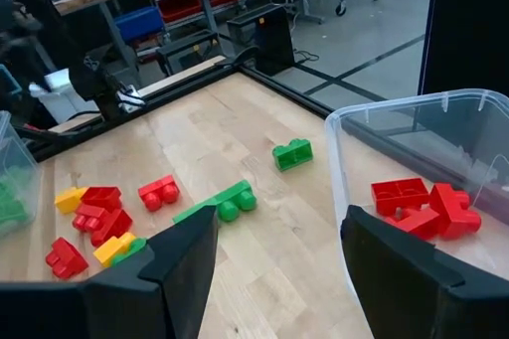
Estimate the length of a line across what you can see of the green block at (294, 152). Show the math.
Real size ≈ 6.6 cm
Opposite edges: (275, 160), (311, 146)
Size in pixels = √((311 − 275)² + (160 − 146)²) = 39 px
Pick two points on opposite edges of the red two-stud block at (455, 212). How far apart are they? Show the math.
Real size ≈ 6.3 cm
Opposite edges: (446, 184), (463, 235)
Size in pixels = √((463 − 446)² + (235 − 184)²) = 54 px
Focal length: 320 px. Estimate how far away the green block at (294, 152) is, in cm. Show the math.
Distance from the camera = focal length × real size ÷ size in pixels = 320 × 6.6 ÷ 39 = 54.2 cm
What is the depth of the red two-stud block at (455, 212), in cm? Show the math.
Distance from the camera = focal length × real size ÷ size in pixels = 320 × 6.3 ÷ 54 = 37.3 cm
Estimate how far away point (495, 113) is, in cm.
33.2
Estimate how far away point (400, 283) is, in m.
0.072
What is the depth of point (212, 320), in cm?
37.1
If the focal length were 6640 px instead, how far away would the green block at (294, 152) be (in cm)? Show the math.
Distance from the camera = focal length × real size ÷ size in pixels = 6640 × 6.6 ÷ 39 = 1123.7 cm
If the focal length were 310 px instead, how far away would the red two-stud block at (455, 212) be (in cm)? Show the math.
Distance from the camera = focal length × real size ÷ size in pixels = 310 × 6.3 ÷ 54 = 36.2 cm
